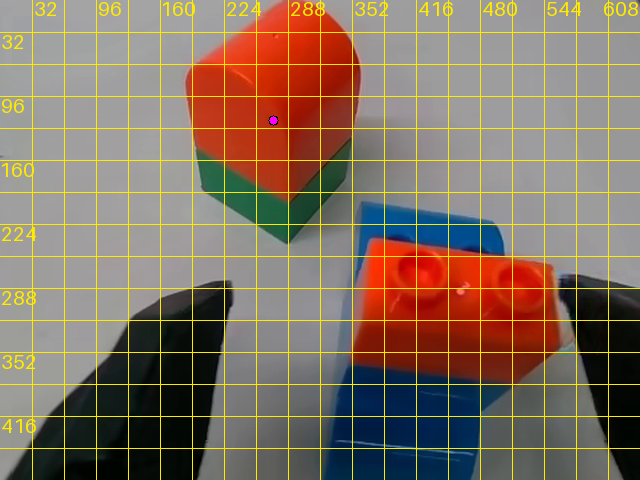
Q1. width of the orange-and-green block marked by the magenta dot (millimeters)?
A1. 61mm

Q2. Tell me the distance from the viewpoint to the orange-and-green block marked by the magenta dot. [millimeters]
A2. 118mm

